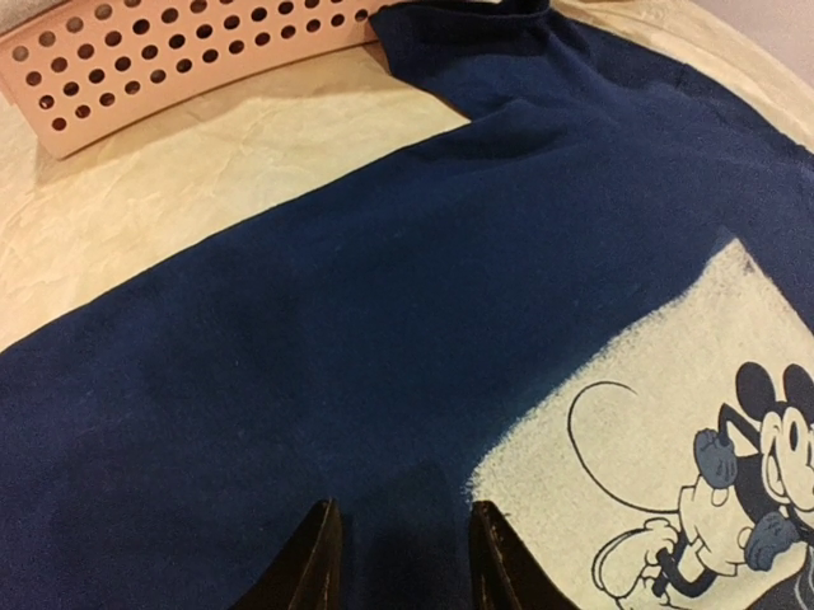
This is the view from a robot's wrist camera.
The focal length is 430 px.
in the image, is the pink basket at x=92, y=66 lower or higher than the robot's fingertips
higher

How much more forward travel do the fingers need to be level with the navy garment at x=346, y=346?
2.1 in

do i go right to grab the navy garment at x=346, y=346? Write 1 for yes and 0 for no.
0

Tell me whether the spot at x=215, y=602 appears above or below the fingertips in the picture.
below

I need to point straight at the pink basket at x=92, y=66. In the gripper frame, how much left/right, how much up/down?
left 6.0 in; up 4.9 in

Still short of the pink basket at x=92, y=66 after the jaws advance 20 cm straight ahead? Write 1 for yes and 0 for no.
0

